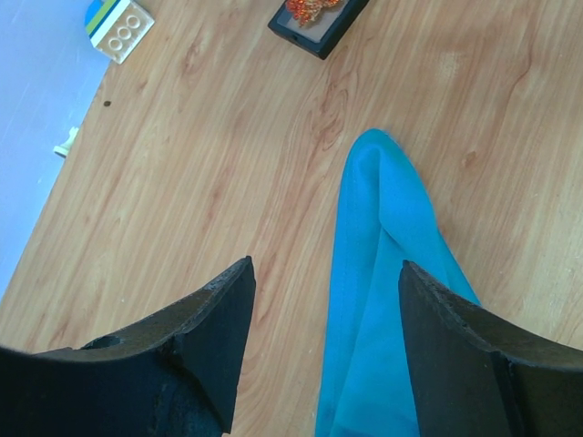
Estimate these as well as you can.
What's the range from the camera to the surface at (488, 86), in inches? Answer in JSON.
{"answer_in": 8.5}
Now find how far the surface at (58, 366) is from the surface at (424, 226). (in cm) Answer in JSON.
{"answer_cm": 17.7}
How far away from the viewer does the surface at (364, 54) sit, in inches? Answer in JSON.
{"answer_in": 10.8}
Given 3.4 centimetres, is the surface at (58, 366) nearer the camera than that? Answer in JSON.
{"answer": false}
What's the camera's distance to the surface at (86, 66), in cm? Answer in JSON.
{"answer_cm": 49.6}
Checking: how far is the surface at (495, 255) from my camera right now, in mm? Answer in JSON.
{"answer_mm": 191}
